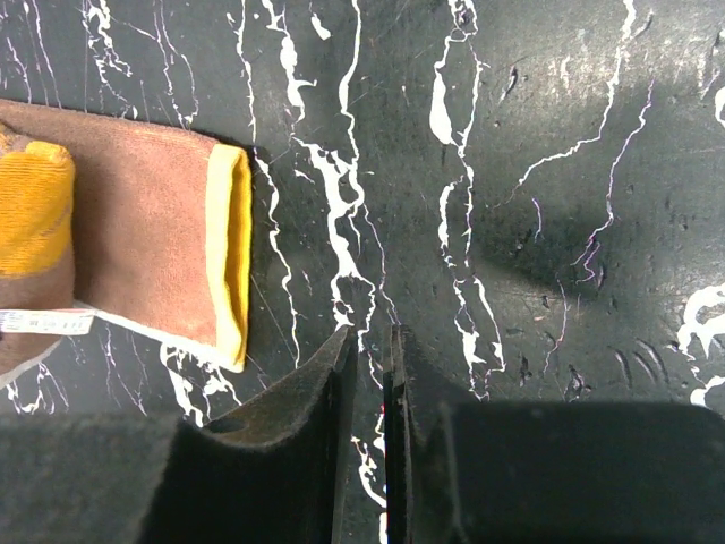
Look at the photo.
Is it the case that the surface at (278,445) is closer to the camera than the surface at (87,262)? -> Yes.
Is it the case that the surface at (681,479) is closer to the camera than the surface at (9,254)? -> Yes.
Is it the case that the surface at (545,268) is closer to the camera than the surface at (263,314)? -> Yes.
The surface at (512,49) — depth? Use centimetres. -> 17.5cm.
